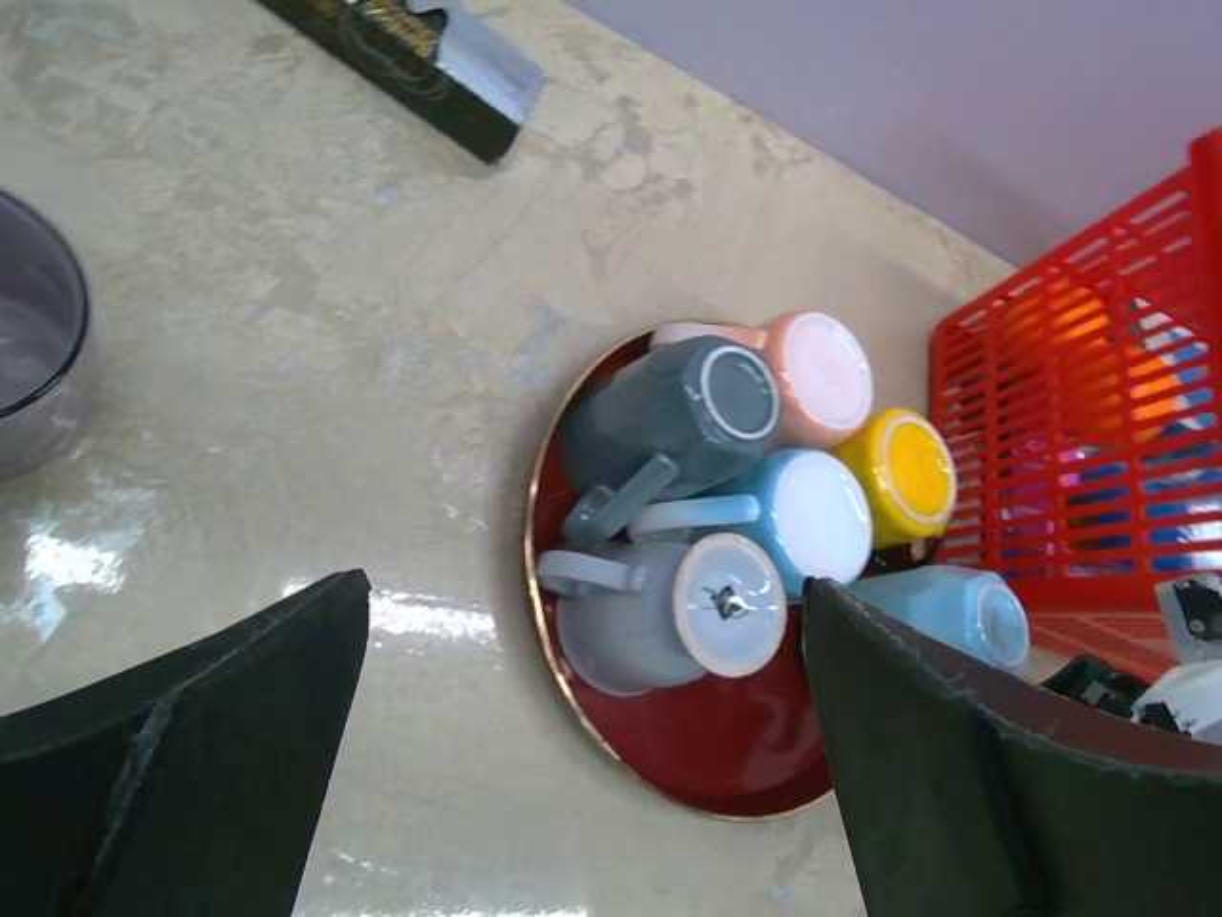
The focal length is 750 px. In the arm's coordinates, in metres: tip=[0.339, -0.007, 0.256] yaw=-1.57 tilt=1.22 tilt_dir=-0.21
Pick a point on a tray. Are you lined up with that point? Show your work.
Tray: at (726, 755)
Where the gripper would land if lowered straight down: (339, 658)
Error right in the image ≈ 0.225 m
Error up in the image ≈ -0.048 m
Image right, in the arm's axes = (cos(yaw), sin(yaw)) = (cos(-1.57), sin(-1.57)) = (0.001, -1.000)
Image up, in the arm's axes = (-sin(yaw), cos(yaw)) = (1.000, 0.001)
Move = error right × image right + error up × image up = 0.225 × (0.001, -1.000) + (-0.048) × (1.000, 0.001) = (-0.048, -0.225) m
Target = tip + move = (0.339, -0.007) + (-0.048, -0.225) = (0.291, -0.232) m
Distance to move = √((-0.048)² + (-0.225)²) = 0.230 m
Lined up (within 0.02 m)? 0.230 ≥ 0.02, so no
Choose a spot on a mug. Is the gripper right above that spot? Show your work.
Mug: at (946, 612)
Where the gripper would land if lowered straight down: (339, 658)
Error right in the image ≈ 0.290 m
Error up in the image ≈ 0.027 m
Image right, in the arm's axes = (cos(yaw), sin(yaw)) = (cos(-1.57), sin(-1.57)) = (0.001, -1.000)
Image up, in the arm's axes = (-sin(yaw), cos(yaw)) = (1.000, 0.001)
Move = error right × image right + error up × image up = 0.290 × (0.001, -1.000) + 0.027 × (1.000, 0.001) = (0.027, -0.290) m
Target = tip + move = (0.339, -0.007) + (0.027, -0.290) = (0.366, -0.297) m
Distance to move = √(0.027² + (-0.290)²) = 0.291 m
Lined up (within 0.02 m)? 0.291 ≥ 0.02, so no
